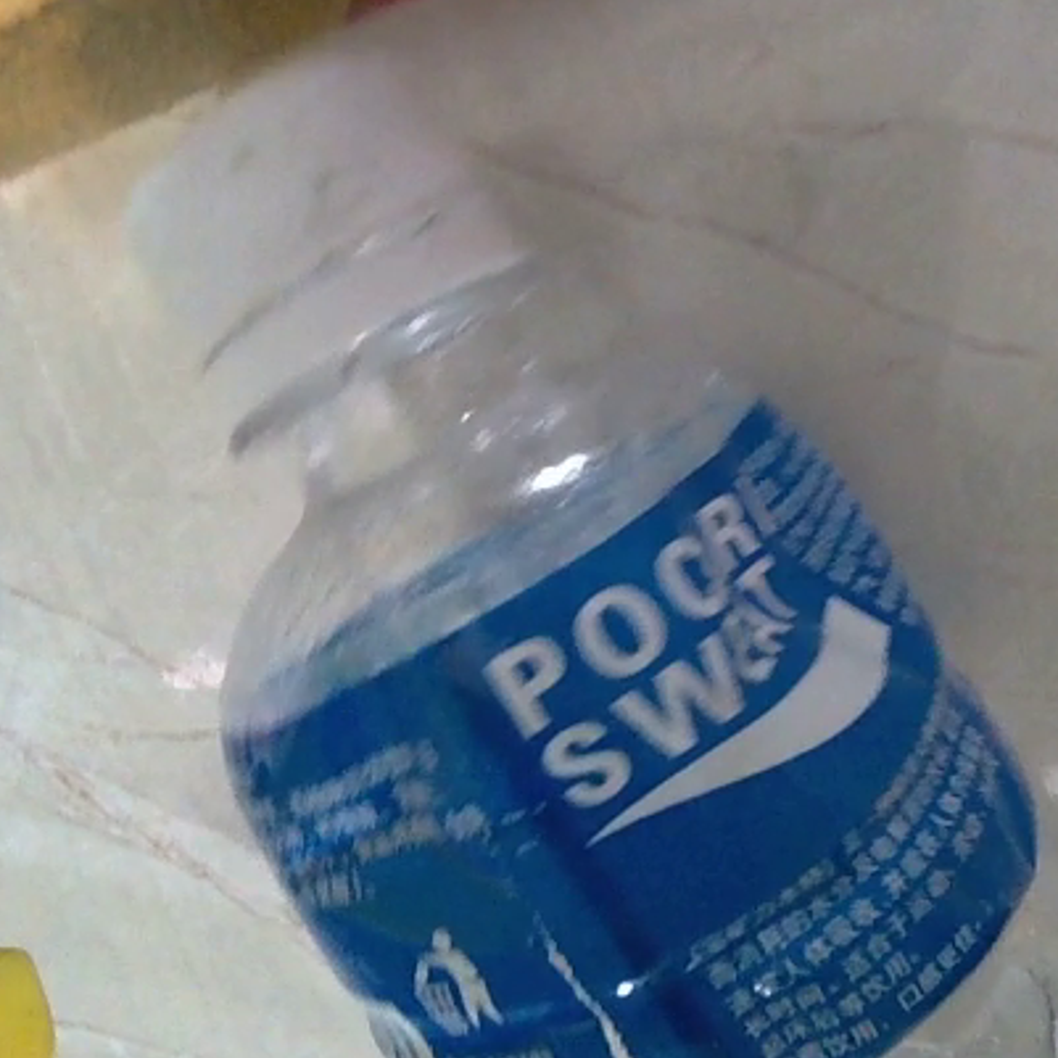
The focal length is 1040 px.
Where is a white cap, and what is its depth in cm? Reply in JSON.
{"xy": [310, 215], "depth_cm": 12.5}
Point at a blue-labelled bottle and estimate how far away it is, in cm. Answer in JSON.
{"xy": [626, 787], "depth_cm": 7.1}
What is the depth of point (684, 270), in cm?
11.7
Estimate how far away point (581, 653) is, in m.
0.071
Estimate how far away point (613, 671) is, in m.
0.071
